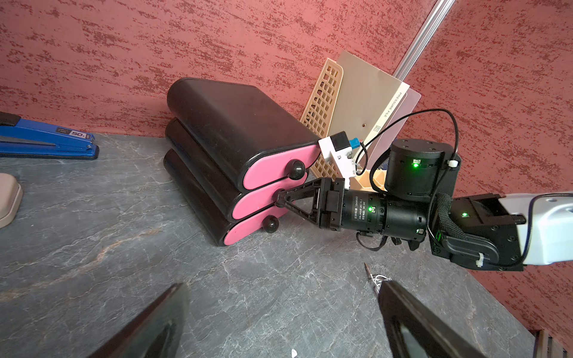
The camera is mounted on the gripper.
required lateral move for the round black knob at column 269, row 221: left
gripper approach offset of the round black knob at column 269, row 221: 22.7 centimetres
